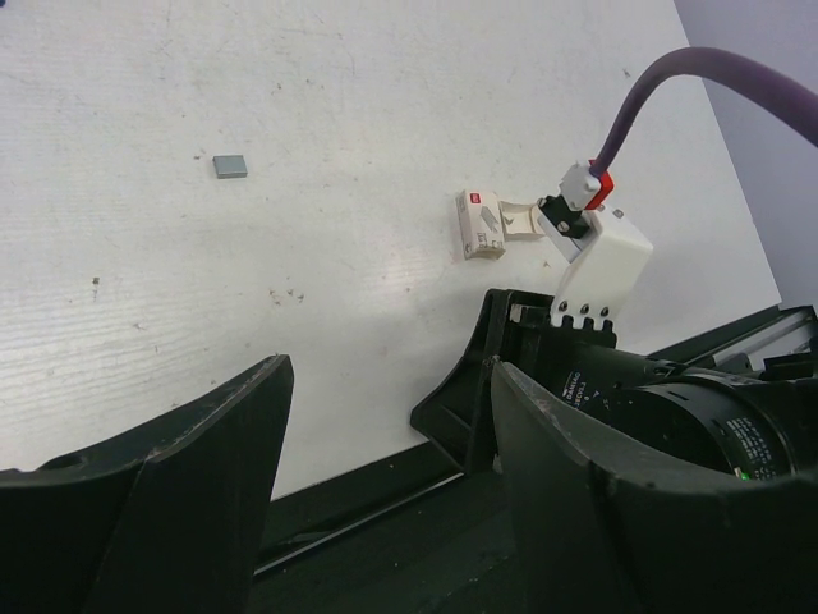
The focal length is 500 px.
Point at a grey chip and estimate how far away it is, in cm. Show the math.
Location: (231, 166)
Opposite edges: (215, 167), (246, 165)
Size in pixels = √((246 − 215)² + (167 − 165)²) = 31 px
True size ≈ 1.9 cm
Distance from the camera = focal length × true size / size in pixels = 500 × 1.9 / 31 = 30.6 cm
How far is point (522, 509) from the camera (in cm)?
10.7
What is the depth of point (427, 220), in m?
0.390
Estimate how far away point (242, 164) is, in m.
0.321
